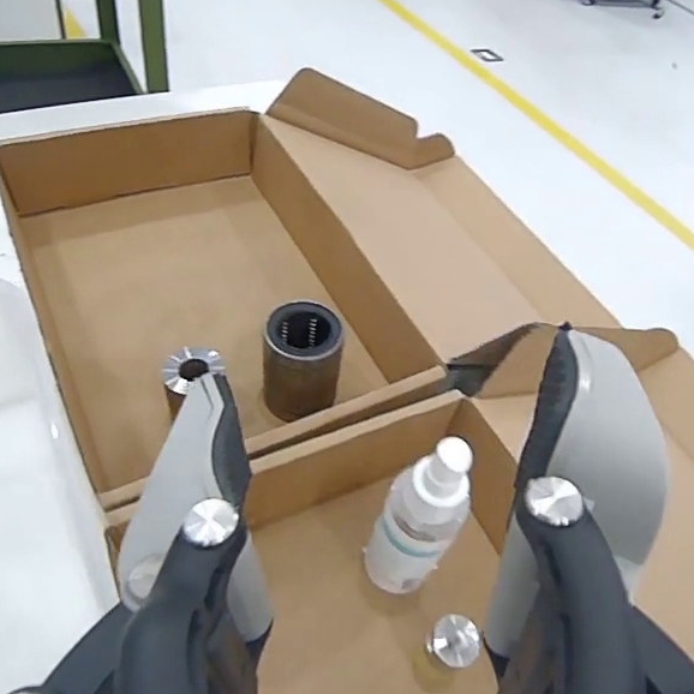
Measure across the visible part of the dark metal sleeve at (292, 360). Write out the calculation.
True size ≈ 4.8 cm
Edges: (263, 360), (341, 360)
Size in pixels = 341 - 263 = 78 px
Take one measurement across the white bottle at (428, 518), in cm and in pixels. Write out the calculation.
True size ≈ 4.0 cm
Edges: (386, 497), (459, 534)
Size in pixels = √((459 - 386)² + (534 - 497)²) = 82 px
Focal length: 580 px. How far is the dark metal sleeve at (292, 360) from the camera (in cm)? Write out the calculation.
Depth = focal length × true size / size in pixels = 580 × 4.8 / 78 = 35.7 cm
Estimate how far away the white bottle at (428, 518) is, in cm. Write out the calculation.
Depth = focal length × true size / size in pixels = 580 × 4.0 / 82 = 28.3 cm
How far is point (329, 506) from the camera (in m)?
0.37
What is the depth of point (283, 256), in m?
0.50
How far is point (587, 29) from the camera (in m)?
2.92
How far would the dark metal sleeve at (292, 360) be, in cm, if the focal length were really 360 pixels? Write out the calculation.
Depth = focal length × true size / size in pixels = 360 × 4.8 / 78 = 22.2 cm
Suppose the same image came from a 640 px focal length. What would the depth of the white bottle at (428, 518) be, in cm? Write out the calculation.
Depth = focal length × true size / size in pixels = 640 × 4.0 / 82 = 31.2 cm
